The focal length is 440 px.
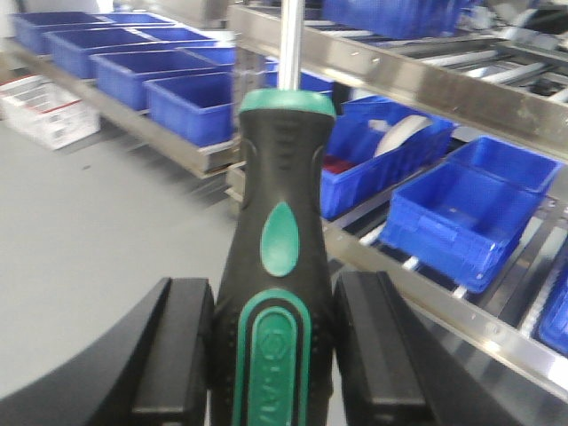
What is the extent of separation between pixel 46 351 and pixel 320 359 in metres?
1.478

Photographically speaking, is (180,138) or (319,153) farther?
(180,138)

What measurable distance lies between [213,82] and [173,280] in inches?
78.45

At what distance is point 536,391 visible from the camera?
51.13 inches

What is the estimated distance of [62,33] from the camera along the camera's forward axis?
7.456ft

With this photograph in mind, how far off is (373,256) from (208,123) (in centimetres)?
79.1

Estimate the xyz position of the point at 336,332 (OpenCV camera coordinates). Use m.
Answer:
(0.016, 0.035, 0.109)

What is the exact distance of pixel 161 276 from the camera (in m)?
1.612

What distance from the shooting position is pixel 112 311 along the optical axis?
1.468 m

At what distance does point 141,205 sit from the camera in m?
1.958

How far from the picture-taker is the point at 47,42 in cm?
227.0

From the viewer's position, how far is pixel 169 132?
5.705 ft

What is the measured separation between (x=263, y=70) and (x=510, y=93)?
2.688ft

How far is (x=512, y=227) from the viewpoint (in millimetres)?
1413

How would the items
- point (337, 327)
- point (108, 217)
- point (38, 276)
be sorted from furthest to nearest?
point (108, 217) → point (38, 276) → point (337, 327)

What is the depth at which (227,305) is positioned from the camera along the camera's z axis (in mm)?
107

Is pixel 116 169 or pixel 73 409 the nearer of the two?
pixel 73 409

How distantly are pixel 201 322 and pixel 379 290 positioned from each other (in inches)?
1.74

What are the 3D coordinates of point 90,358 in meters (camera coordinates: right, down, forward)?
(-0.034, 0.031, 0.082)

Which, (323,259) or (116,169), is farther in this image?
(116,169)

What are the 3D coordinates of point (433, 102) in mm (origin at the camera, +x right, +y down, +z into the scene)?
(334, -190, 921)

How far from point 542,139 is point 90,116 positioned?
2.209 metres

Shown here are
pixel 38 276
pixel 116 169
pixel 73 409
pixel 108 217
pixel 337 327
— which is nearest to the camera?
pixel 73 409
